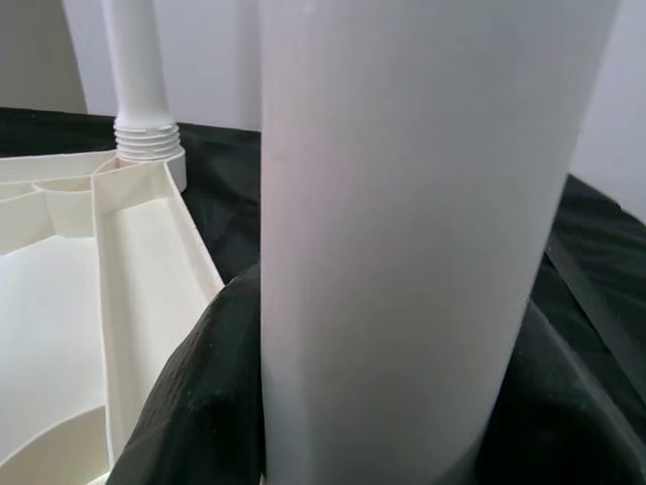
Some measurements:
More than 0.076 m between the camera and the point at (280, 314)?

No.

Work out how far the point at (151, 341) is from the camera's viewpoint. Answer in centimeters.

19.2 cm.

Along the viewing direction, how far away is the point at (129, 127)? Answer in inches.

12.5 in.

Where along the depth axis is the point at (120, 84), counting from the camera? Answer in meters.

0.316 m.

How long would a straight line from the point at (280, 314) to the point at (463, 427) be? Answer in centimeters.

3.0 cm.

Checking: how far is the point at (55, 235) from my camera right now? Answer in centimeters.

27.7 cm.

